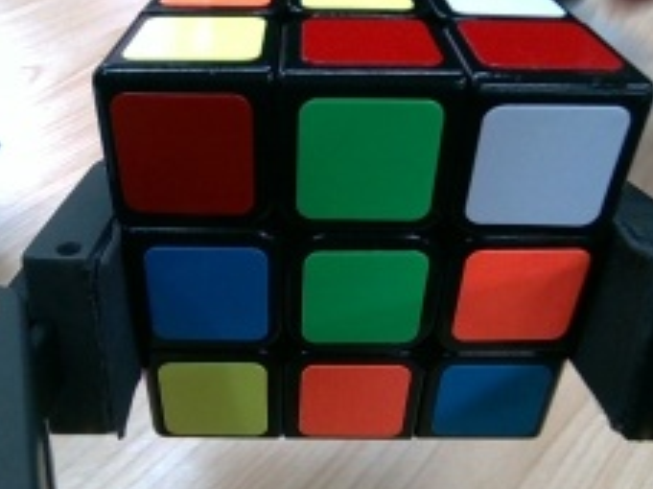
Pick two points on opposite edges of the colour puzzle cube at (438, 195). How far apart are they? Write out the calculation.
True size ≈ 5.9 cm
Opposite edges: (113, 195), (617, 195)
Size in the image = 617 - 113 = 504 px
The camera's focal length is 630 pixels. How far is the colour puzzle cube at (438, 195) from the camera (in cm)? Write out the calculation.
Distance = focal length · true size / size in the image = 630 · 5.9 / 504 = 7.4 cm
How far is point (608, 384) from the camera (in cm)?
7.6
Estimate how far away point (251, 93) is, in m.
0.07
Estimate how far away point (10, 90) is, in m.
0.25
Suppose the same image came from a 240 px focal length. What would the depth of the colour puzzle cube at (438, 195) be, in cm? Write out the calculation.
Distance = focal length · true size / size in the image = 240 · 5.9 / 504 = 2.8 cm
